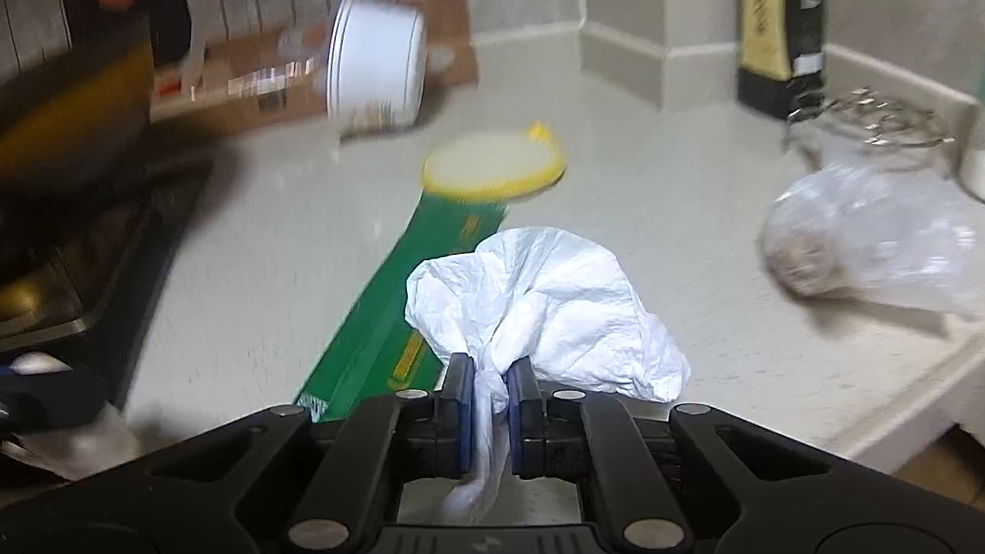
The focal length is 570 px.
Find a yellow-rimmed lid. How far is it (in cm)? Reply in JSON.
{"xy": [494, 168], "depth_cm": 41.8}
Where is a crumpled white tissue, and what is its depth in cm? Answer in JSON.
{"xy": [550, 304], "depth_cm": 13.9}
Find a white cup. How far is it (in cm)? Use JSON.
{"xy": [376, 69], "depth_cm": 49.2}
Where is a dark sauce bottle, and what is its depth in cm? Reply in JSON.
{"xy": [779, 21], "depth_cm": 44.2}
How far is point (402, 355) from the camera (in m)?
0.254
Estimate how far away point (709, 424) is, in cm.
8.4
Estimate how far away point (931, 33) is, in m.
0.384
